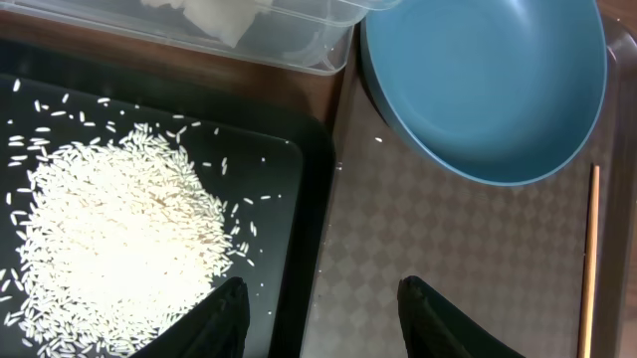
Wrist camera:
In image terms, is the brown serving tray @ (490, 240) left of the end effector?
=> no
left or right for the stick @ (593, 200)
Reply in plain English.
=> To reach the stick @ (593, 200), the hand has to go right.
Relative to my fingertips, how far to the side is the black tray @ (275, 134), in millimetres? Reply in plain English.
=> Relative to the jaws, the side-to-side position of the black tray @ (275, 134) is 31 millimetres left.
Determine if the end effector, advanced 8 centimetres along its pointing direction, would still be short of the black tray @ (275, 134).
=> yes
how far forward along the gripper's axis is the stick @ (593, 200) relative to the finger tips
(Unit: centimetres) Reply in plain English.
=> The remaining forward travel before the fingers are even with the stick @ (593, 200) is 19.0 centimetres.
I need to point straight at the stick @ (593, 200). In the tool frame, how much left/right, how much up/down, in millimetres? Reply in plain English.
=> The sideways and vertical offset from the gripper's axis to the stick @ (593, 200) is 255 millimetres right and 77 millimetres down.
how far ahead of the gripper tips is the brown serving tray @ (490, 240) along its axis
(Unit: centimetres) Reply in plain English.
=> The remaining forward travel before the fingers are even with the brown serving tray @ (490, 240) is 14.8 centimetres.
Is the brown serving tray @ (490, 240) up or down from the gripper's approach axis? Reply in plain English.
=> In the gripper's own frame, the vertical direction toward the brown serving tray @ (490, 240) is down.
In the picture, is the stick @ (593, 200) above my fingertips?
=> Yes.
